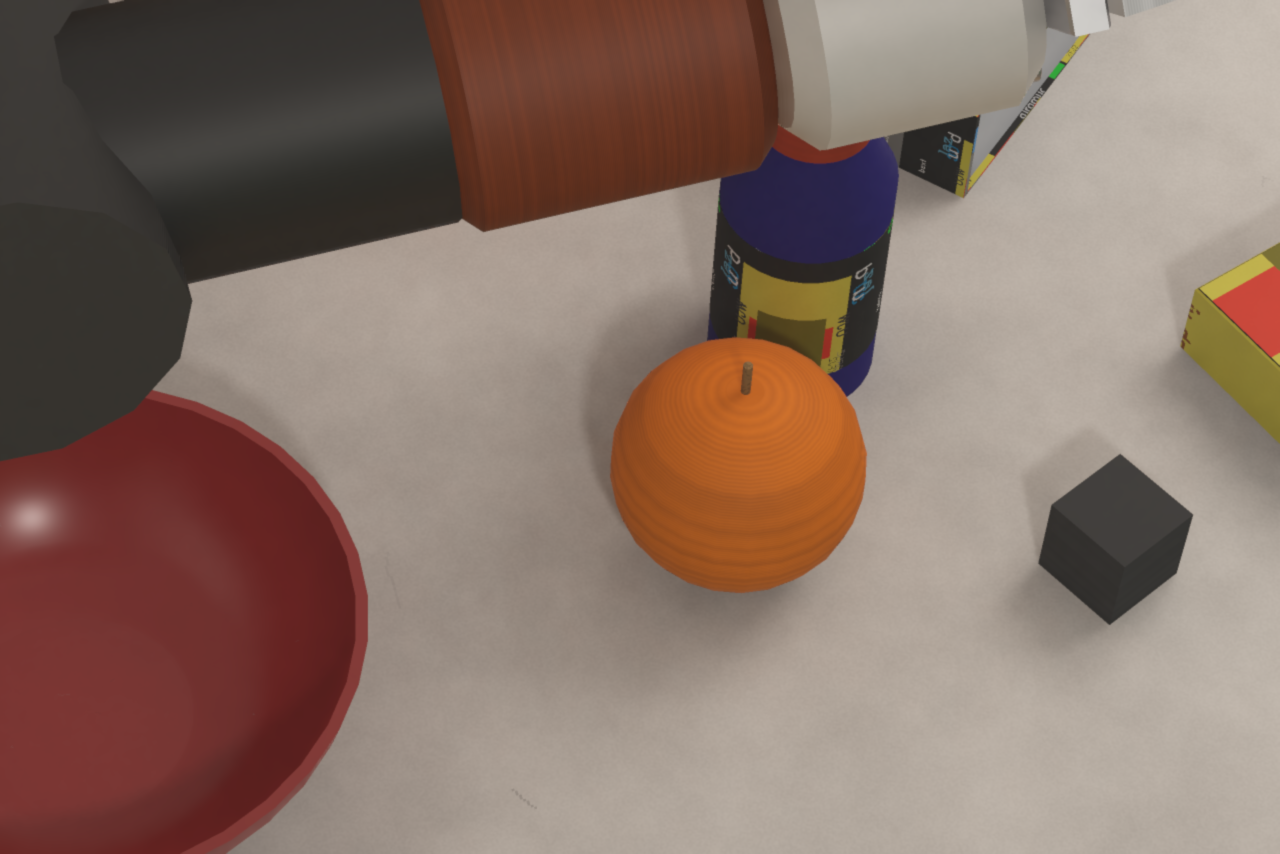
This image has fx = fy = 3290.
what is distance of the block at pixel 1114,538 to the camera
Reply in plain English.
From where the picture was taken, the block at pixel 1114,538 is about 0.840 m away.
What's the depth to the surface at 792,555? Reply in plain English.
The range from the camera to the surface at 792,555 is 0.825 m.
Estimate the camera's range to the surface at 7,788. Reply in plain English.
The distance between the lens and the surface at 7,788 is 0.808 m.
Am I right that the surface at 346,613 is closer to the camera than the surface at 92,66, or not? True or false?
False
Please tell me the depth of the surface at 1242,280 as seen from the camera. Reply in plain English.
In camera coordinates, the surface at 1242,280 has a depth of 0.896 m.
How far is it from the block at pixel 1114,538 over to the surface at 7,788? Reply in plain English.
The estimated distance from the surface at 7,788 to the block at pixel 1114,538 is 0.285 m.
